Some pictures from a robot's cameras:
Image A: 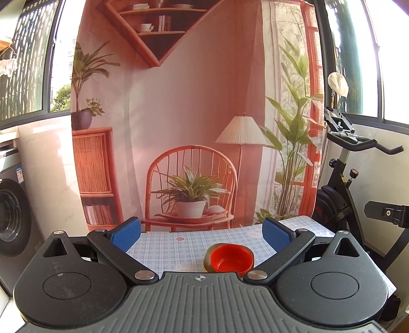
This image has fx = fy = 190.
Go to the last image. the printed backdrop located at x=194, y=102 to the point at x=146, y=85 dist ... 207 mm.
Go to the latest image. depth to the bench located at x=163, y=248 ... 618 mm.
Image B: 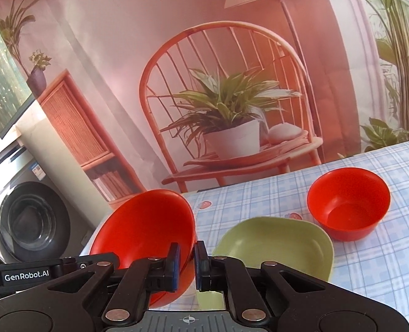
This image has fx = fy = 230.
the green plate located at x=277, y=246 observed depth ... 267 mm.
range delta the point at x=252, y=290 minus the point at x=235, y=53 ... -388 mm.
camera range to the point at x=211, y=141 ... 585 mm.
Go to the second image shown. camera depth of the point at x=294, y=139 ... 545 mm.
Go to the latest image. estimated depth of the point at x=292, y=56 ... 434 mm.
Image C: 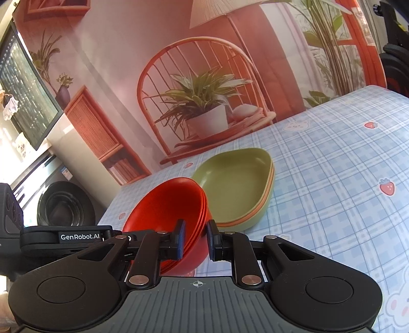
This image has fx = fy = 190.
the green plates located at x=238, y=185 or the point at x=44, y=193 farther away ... The point at x=44, y=193.
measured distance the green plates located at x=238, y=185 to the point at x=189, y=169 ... 203 mm.
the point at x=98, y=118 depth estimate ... 653 mm.
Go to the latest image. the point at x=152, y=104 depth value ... 606 mm.
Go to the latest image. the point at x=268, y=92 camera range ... 538 mm.
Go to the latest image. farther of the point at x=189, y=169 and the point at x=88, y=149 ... The point at x=88, y=149.
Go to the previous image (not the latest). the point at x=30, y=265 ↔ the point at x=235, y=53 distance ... 496 mm.
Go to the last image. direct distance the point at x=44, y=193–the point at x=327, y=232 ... 1434 mm.
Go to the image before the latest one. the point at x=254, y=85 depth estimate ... 487 mm.
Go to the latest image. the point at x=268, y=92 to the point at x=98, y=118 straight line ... 626 mm.
